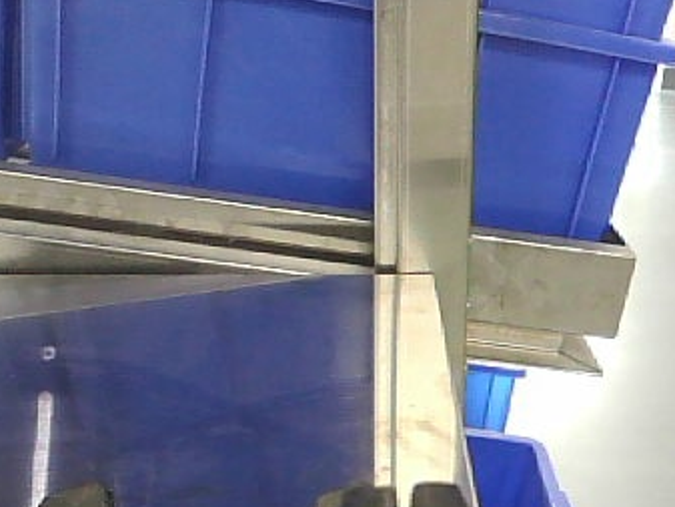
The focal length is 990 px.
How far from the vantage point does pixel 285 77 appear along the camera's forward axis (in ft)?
2.280

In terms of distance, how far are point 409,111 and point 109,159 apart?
0.774 ft

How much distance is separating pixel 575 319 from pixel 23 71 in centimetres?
42.2

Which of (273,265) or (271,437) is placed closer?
(271,437)

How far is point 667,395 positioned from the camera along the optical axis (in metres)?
2.046

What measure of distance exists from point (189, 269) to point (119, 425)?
0.677ft

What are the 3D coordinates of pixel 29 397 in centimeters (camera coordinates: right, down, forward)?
(-14.9, 7.0, 48.7)

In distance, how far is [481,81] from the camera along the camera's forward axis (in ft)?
2.271

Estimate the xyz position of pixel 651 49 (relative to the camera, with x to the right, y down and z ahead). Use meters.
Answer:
(0.213, -0.139, 0.669)

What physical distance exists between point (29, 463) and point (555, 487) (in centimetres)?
79.3

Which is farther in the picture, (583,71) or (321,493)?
(583,71)

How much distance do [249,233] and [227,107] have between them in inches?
3.61

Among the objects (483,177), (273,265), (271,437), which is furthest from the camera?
(483,177)

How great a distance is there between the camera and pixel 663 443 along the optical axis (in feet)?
6.161

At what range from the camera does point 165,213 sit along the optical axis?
687mm

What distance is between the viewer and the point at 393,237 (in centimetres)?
63.9

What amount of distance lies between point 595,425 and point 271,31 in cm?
146.7

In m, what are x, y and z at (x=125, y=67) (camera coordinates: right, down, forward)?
(-0.145, -0.127, 0.698)

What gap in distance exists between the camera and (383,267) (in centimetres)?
64.5

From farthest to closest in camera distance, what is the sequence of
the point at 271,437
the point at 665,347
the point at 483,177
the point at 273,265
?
the point at 665,347, the point at 483,177, the point at 273,265, the point at 271,437

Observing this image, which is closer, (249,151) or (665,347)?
(249,151)

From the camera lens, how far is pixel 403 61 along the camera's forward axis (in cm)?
59.8

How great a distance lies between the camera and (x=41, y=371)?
0.516m
